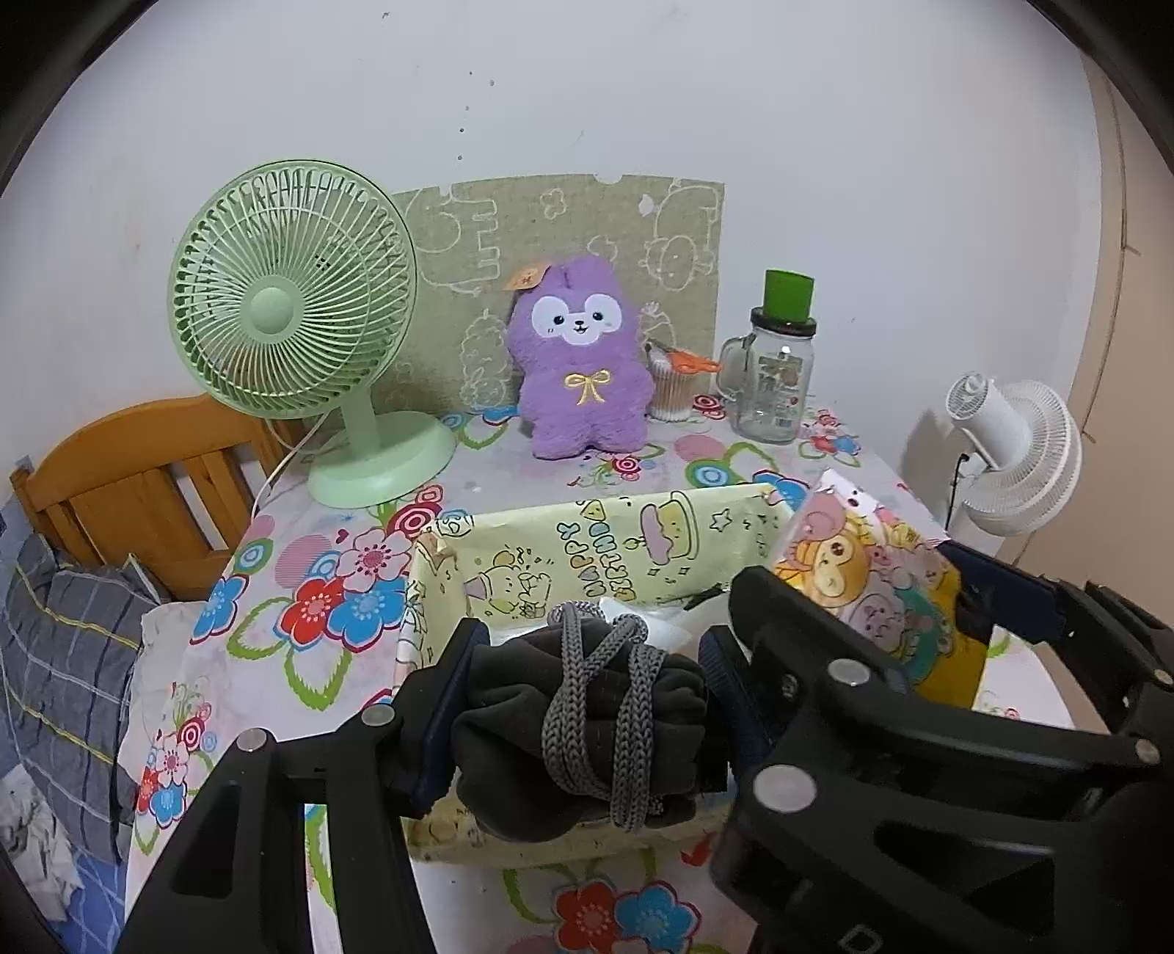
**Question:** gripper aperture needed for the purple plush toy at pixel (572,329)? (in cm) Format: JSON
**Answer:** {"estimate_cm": 12.0}

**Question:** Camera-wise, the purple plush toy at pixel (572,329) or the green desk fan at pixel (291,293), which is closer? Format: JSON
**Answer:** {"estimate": "green desk fan"}

